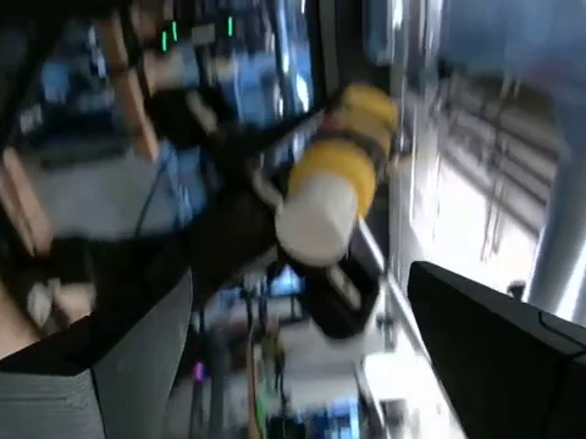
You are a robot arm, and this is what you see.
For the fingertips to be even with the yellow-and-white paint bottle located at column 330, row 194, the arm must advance 44 millimetres.
